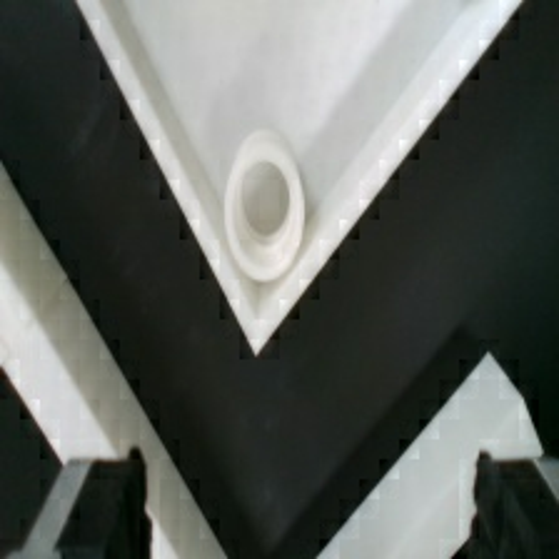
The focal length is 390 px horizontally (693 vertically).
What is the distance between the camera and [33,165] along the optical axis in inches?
7.02

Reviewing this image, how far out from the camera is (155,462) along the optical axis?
186mm

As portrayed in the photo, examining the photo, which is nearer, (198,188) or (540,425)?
(198,188)

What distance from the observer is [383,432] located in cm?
20.9

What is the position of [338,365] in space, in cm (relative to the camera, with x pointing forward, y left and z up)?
(20.1, -2.8, -2.6)

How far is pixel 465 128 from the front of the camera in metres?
0.184

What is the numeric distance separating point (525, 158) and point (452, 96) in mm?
40

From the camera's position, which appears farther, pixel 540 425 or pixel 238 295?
pixel 540 425

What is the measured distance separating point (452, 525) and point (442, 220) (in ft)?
0.270

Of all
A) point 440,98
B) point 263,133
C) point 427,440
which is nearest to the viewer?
point 440,98

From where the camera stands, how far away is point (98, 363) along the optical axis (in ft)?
0.587

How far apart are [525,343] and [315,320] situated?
0.357ft

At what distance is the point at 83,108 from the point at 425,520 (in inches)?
7.51

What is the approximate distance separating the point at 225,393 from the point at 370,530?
3.28 inches

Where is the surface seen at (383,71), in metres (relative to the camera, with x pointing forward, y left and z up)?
(0.176, -0.044, 0.051)

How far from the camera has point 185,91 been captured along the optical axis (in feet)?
0.571

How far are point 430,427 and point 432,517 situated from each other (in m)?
0.025

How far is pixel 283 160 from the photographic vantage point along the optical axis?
0.156m

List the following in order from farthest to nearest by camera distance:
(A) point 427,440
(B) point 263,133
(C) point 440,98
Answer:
(A) point 427,440 > (B) point 263,133 > (C) point 440,98

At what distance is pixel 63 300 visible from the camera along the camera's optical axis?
0.579 ft

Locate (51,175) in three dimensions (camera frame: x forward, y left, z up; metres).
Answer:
(0.179, 0.105, 0.025)

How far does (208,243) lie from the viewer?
0.154 meters

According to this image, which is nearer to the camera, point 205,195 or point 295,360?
point 205,195
